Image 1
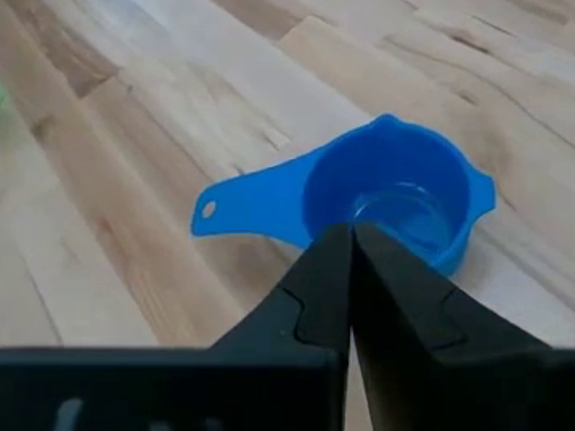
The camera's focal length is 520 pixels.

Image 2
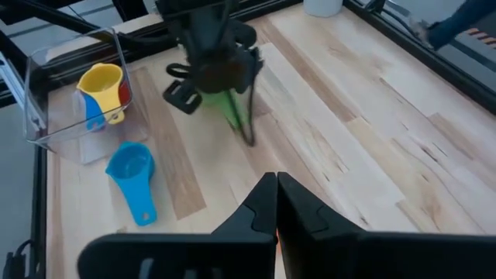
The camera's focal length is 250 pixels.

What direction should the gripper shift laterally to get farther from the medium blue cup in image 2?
right
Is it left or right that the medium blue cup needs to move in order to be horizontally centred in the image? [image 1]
left
